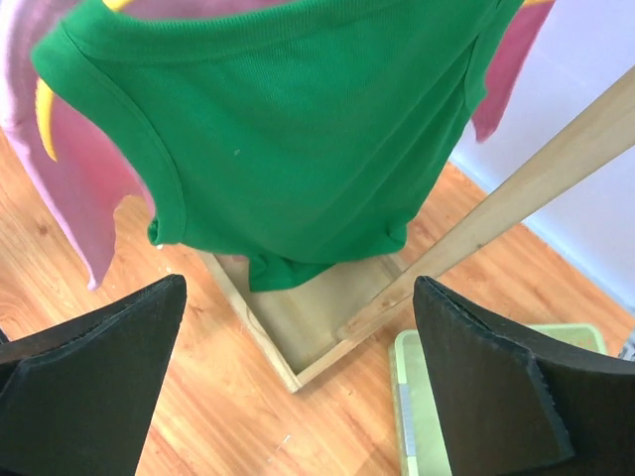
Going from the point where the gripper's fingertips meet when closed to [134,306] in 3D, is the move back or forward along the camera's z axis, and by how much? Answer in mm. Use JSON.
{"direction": "back", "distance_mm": 40}

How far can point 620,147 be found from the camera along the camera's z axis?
0.123 metres

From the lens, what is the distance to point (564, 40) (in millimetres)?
476

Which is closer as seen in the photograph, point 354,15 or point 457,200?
point 354,15

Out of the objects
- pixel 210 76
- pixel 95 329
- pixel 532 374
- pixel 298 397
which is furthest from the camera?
pixel 298 397

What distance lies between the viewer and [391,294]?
30.6 centimetres

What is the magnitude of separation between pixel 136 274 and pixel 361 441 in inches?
15.65

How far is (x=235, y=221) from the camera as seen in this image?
0.361 m

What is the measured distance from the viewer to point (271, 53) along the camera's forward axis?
20.2cm

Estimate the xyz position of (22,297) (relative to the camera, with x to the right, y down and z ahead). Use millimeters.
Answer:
(-410, 86, 536)

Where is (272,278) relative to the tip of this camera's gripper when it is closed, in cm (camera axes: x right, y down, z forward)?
(-5.6, 4.3, 42.0)

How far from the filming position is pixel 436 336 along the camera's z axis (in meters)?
0.124

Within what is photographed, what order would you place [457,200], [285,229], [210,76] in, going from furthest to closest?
[457,200]
[285,229]
[210,76]

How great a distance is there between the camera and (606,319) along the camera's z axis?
0.631 meters

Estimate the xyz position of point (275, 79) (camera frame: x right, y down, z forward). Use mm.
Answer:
(-22, -87, 216)

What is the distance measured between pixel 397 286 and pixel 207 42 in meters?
0.203

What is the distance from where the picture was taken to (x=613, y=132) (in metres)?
0.118

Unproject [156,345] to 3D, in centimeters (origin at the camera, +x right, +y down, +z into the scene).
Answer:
(-5.1, 3.6, 12.4)

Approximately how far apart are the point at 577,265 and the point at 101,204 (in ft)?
2.386

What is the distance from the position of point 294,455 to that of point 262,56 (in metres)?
0.485

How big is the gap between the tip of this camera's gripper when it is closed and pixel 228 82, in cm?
13.0

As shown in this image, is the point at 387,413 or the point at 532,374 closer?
the point at 532,374

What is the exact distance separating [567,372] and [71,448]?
0.097 m

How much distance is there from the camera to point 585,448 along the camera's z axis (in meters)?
0.060

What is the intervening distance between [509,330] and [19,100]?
9.95 inches

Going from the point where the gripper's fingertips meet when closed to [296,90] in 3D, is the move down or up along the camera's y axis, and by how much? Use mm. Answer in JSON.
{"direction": "up", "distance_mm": 104}

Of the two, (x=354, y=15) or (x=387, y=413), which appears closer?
(x=354, y=15)
